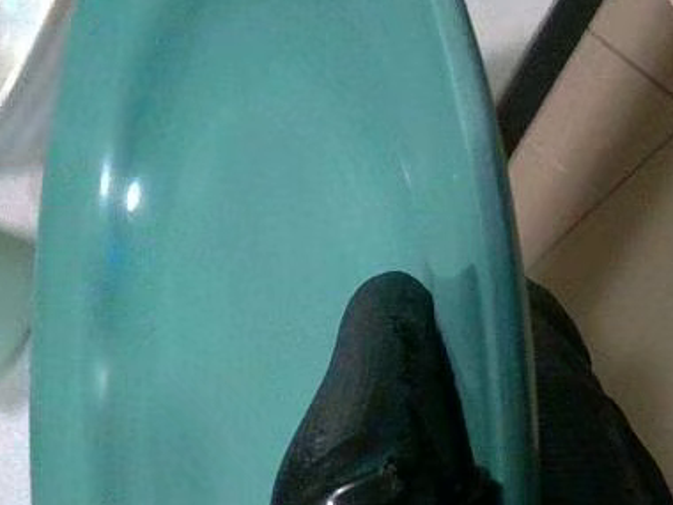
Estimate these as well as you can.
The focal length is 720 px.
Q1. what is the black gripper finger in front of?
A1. the green dish-like object

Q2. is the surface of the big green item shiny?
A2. yes, it's shiny

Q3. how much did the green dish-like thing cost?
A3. i can't tell its price from the photo.

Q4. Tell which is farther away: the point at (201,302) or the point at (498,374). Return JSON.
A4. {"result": "point at (201,302)"}

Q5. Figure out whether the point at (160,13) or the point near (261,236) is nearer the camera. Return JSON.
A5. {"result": "point near (261,236)"}

